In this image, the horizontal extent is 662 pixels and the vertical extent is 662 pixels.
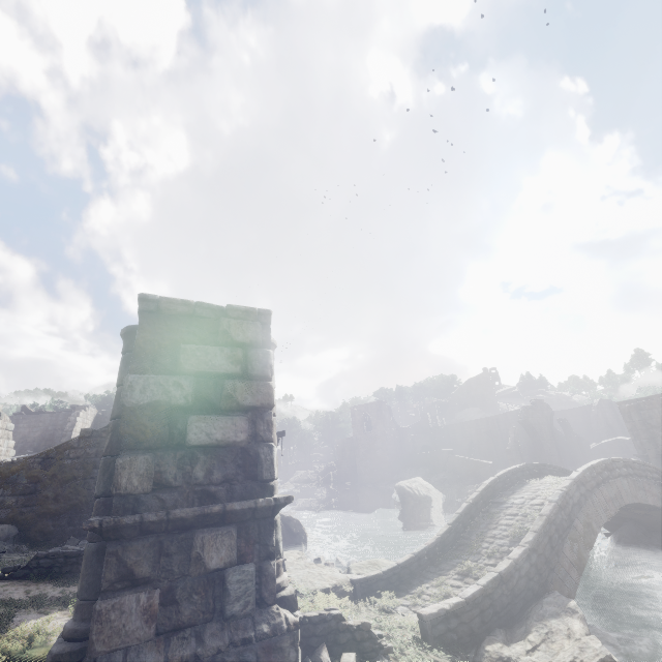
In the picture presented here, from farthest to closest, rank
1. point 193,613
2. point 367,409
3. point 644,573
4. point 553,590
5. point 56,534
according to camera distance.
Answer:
point 367,409 → point 644,573 → point 56,534 → point 553,590 → point 193,613

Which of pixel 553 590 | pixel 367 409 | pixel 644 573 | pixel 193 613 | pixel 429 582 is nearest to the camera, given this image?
pixel 193 613

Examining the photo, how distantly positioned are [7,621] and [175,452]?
13.2 ft

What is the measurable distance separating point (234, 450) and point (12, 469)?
13.5 m

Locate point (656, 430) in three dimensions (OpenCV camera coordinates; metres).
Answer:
(22.50, 6.90, 22.89)

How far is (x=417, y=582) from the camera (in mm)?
11742

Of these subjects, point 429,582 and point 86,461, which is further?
point 86,461

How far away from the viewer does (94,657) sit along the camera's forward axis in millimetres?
4281

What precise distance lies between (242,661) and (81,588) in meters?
2.66

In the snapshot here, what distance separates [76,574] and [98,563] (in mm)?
5200

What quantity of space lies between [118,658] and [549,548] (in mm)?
11787

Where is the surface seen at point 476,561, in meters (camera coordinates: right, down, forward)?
(5.13, 8.12, 11.68)

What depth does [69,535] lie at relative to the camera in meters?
13.0

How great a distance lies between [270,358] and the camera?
22.5ft

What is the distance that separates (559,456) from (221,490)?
40080mm

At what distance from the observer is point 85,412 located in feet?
94.0

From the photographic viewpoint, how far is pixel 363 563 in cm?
1403

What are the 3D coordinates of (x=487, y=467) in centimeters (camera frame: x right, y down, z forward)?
(1681, 1459, 3550)

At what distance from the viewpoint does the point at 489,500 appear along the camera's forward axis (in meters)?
14.8

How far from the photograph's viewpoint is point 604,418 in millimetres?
40500

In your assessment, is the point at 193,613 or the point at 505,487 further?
the point at 505,487

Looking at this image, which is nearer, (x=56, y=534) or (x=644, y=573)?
(x=56, y=534)

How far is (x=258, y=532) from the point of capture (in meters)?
5.64
